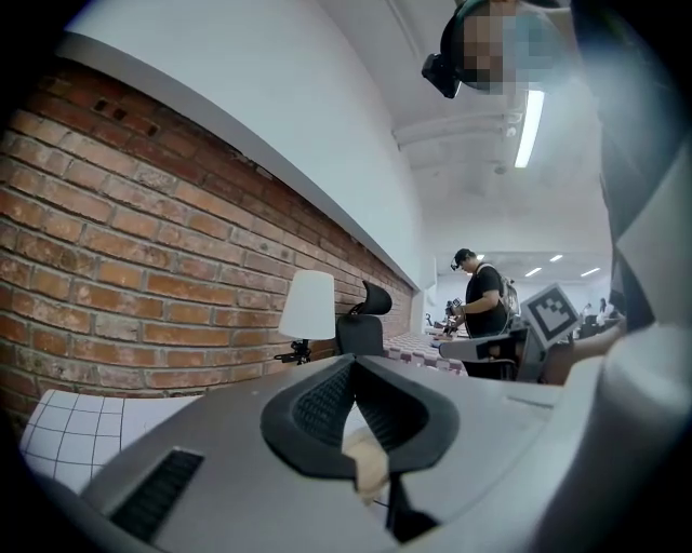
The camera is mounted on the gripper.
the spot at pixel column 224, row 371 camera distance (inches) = 14.6
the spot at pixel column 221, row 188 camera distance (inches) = 14.3
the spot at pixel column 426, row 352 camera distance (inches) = 43.7
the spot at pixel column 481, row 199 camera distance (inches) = 90.7
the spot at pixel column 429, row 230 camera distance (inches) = 108.8
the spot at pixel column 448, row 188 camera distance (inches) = 92.7
